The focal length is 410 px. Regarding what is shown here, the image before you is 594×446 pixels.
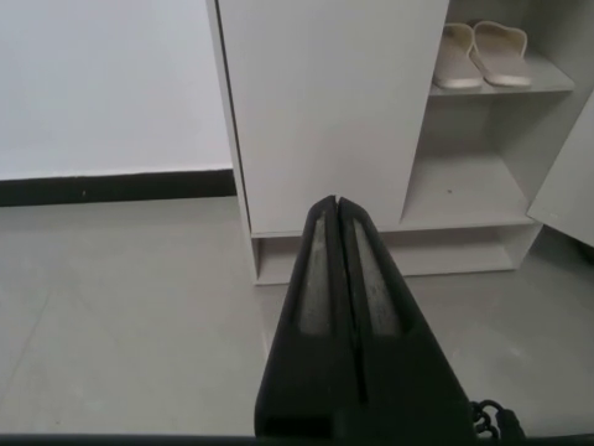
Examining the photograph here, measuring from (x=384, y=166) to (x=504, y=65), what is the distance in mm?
235

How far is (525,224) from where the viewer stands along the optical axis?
698 mm

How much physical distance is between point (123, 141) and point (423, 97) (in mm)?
608

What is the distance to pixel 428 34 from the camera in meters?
0.457

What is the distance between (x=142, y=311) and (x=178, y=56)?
461 millimetres

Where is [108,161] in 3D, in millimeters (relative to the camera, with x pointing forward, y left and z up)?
(871, 397, 129)

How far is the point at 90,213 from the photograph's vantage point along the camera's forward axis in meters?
0.909

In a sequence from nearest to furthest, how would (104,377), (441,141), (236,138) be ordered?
1. (236,138)
2. (104,377)
3. (441,141)

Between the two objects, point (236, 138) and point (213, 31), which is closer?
point (213, 31)

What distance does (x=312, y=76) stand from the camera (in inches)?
18.91

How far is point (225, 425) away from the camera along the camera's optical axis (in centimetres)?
61.6

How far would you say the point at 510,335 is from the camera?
714mm

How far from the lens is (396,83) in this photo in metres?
0.497

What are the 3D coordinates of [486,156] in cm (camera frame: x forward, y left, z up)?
(80.5, -37.8, 13.2)

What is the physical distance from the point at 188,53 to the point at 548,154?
62.9 centimetres

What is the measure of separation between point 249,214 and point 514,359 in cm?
50.9

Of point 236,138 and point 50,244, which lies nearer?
point 236,138

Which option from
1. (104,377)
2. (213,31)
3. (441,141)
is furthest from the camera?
(441,141)

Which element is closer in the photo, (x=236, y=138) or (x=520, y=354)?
(x=236, y=138)

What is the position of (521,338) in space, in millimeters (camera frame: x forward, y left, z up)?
(708, -397, -204)

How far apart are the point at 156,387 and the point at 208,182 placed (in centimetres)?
43.6

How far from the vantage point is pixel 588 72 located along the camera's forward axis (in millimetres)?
550

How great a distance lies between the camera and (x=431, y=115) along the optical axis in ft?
2.729
